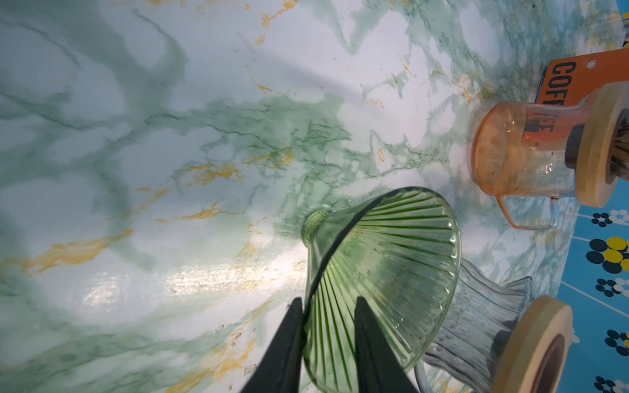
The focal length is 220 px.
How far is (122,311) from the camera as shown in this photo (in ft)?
0.381

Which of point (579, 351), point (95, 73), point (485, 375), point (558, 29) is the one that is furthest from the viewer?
point (579, 351)

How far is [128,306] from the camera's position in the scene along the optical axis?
0.117 meters

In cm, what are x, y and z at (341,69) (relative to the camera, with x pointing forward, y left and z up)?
(15.8, -0.9, 7.5)

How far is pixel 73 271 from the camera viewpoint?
0.344ft

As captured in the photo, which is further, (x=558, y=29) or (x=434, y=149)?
(x=558, y=29)

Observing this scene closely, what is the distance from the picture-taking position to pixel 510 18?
25.8 centimetres

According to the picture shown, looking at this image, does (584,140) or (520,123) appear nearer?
(584,140)

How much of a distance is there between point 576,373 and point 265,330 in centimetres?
83.8

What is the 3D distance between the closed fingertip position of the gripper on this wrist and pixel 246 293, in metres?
0.080

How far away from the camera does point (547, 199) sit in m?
0.413

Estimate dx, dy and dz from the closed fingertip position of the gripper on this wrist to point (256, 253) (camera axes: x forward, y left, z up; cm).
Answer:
(5.4, 4.8, 0.6)

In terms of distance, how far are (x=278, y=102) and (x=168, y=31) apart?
0.201 ft

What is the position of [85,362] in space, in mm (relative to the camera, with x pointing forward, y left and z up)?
(112, 123, -86)

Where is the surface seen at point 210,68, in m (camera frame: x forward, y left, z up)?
(0.119, 0.064, 0.057)

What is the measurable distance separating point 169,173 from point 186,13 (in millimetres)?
76

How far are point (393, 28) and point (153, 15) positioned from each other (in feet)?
0.520

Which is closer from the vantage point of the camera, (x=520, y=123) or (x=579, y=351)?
(x=520, y=123)

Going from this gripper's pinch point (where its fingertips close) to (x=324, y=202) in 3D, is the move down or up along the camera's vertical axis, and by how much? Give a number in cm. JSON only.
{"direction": "up", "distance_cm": 3.6}

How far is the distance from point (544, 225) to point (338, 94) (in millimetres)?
500

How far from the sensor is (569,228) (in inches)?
20.27

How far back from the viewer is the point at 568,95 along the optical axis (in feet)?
0.963

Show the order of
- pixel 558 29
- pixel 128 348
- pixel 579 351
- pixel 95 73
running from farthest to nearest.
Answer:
1. pixel 579 351
2. pixel 558 29
3. pixel 128 348
4. pixel 95 73

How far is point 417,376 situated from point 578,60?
0.419 metres

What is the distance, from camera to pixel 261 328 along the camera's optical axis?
0.158m

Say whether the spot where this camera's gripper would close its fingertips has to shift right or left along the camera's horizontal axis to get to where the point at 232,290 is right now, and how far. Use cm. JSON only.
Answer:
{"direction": "left", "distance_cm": 6.2}

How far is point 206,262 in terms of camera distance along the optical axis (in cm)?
13.3
